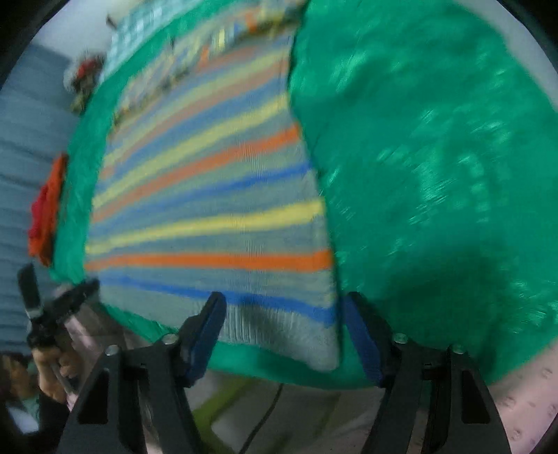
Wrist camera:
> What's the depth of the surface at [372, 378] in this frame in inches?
~2.5 inches
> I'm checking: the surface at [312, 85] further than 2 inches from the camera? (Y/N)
Y
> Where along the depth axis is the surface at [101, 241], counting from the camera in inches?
~8.8 inches
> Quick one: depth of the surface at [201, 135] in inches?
~6.5 inches
